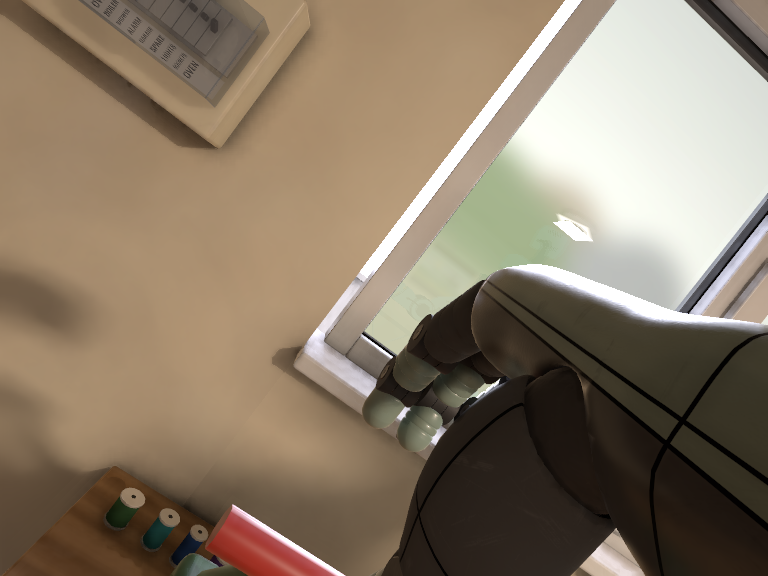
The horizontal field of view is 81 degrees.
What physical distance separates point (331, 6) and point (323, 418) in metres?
0.666

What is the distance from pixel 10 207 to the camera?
2.264 feet

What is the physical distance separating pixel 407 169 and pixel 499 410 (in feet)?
2.235

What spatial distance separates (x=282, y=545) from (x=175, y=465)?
0.615m

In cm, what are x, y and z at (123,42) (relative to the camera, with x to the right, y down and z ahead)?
(-35.3, -33.3, 61.0)

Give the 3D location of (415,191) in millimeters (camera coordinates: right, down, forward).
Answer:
(52, -159, 741)

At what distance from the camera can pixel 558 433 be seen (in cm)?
8.3

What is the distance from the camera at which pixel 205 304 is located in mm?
732

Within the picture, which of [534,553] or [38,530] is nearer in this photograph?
[534,553]

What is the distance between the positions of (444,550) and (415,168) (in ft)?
2.276

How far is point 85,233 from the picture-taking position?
704mm

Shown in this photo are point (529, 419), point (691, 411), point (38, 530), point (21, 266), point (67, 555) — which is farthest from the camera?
point (38, 530)

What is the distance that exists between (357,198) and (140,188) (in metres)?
0.340

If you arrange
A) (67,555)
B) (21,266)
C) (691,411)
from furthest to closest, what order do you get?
(21,266) → (67,555) → (691,411)

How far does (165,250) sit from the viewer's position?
71.7 cm

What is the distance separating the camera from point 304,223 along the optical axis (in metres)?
0.731

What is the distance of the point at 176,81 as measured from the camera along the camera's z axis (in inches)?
24.44

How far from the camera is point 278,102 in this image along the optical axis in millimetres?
707

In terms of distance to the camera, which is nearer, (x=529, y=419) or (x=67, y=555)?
(x=529, y=419)

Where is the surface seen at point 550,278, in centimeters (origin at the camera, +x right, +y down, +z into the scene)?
(4.5, -0.3, 12.2)

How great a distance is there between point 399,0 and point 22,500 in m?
1.015

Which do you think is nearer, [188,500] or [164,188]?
[164,188]

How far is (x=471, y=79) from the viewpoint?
730 millimetres
